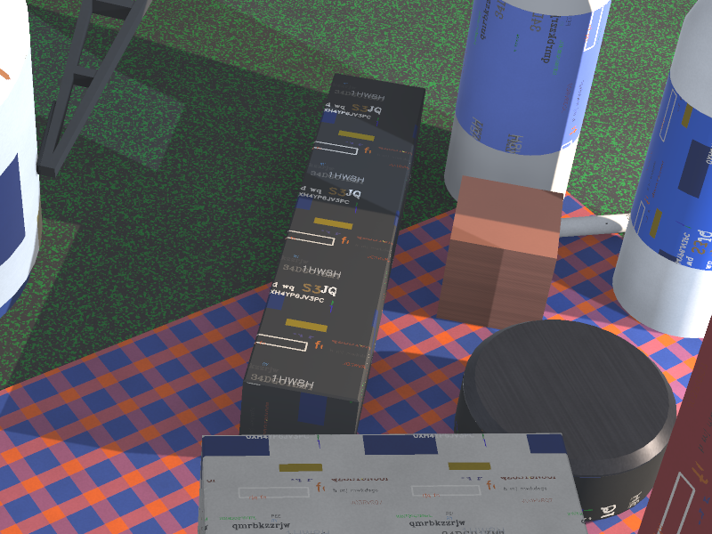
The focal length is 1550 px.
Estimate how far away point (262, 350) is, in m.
0.605
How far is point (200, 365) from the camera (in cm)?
64.9
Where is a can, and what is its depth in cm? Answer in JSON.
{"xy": [577, 402], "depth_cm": 60.5}
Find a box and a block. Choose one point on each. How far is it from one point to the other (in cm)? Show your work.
Box: pixel (335, 264), depth ≈ 64.7 cm
Block: pixel (500, 254), depth ≈ 65.6 cm
Difference in the image plane ≈ 7.0 cm
Depth difference = 65.6 − 64.7 = 0.9 cm
Total distance = √(difference in the image plane² + depth difference²) = √(7.0² + 0.9²) = 7.1 cm
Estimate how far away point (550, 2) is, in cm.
66.2
